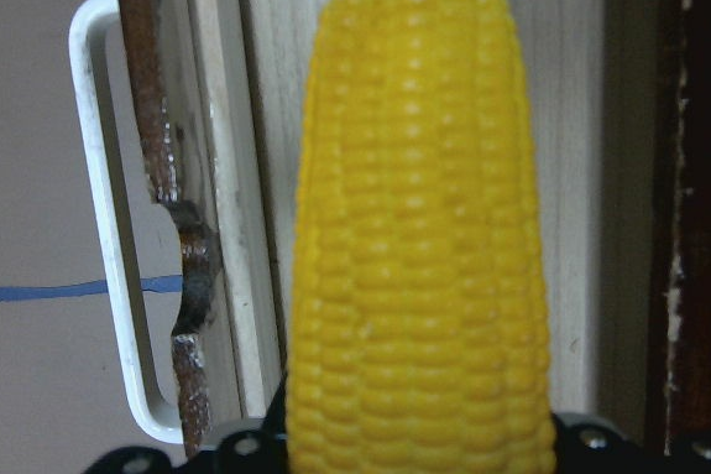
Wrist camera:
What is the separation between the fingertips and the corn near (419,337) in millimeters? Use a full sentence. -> Measured from the fingertips, the corn is 63mm away.
